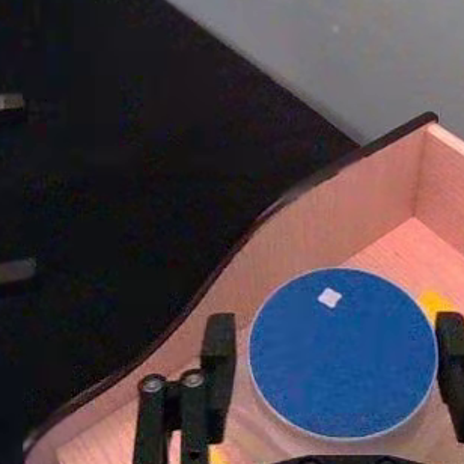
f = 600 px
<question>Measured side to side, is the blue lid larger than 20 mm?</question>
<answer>Yes.</answer>
